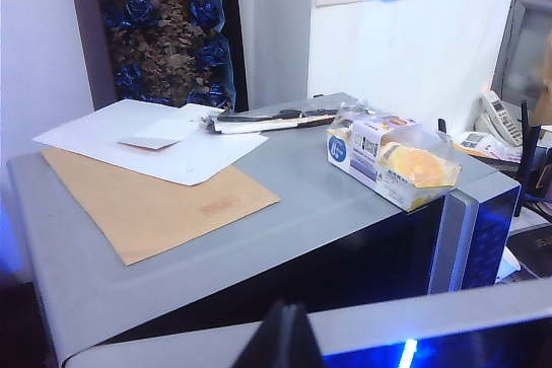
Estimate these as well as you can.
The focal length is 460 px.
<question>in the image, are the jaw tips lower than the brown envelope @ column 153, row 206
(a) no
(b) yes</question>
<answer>(b)</answer>
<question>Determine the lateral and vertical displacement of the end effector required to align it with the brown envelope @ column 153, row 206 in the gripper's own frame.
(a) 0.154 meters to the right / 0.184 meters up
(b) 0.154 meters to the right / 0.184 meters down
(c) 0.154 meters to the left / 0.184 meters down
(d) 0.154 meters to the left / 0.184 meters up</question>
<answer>(c)</answer>
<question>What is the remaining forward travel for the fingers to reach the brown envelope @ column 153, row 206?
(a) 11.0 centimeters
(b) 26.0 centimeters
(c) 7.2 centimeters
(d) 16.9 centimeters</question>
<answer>(b)</answer>
